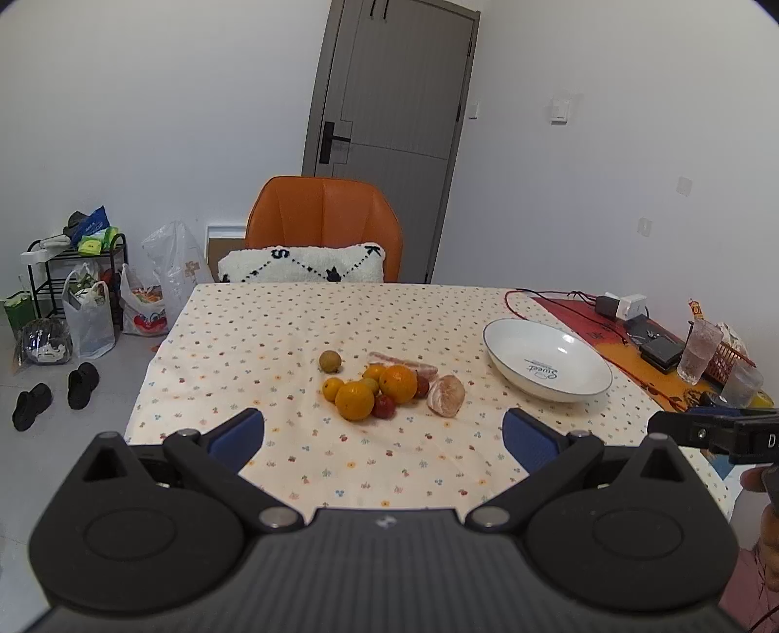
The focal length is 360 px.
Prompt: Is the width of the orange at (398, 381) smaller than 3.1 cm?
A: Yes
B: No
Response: B

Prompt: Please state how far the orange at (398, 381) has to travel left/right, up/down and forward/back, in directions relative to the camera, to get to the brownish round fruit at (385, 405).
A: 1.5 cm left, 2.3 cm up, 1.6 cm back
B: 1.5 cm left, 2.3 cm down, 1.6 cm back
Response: B

